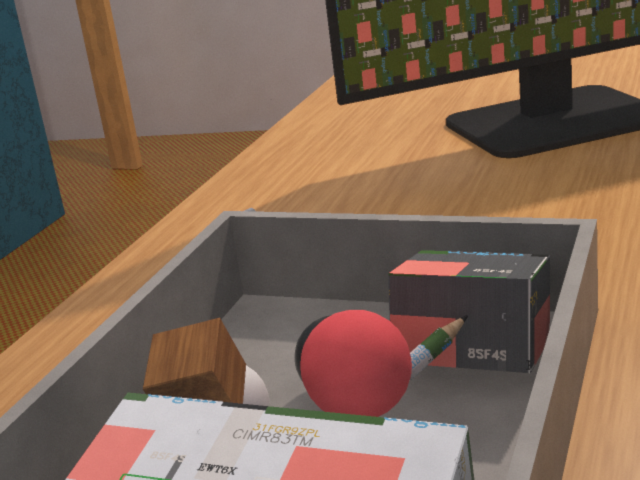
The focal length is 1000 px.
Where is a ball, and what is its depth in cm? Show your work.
Location: (356, 364)
Edge pixels: (301, 356), (411, 367)
Size in the image = √((411 - 301)² + (367 - 356)²) = 111 px
Physical size ≈ 6.5 cm
Distance = focal length · physical size / size in the image = 1000 · 6.5 / 111 = 58.6 cm
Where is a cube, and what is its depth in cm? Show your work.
Location: (196, 364)
Edge pixels: (149, 353), (244, 362)
Size in the image = √((244 - 149)² + (362 - 353)²) = 95 px
Physical size ≈ 5.8 cm
Distance = focal length · physical size / size in the image = 1000 · 5.8 / 95 = 61.1 cm
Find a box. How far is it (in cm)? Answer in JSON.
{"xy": [481, 294], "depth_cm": 64.6}
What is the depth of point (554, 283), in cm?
74.6
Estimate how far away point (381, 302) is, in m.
0.803
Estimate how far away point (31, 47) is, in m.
3.645
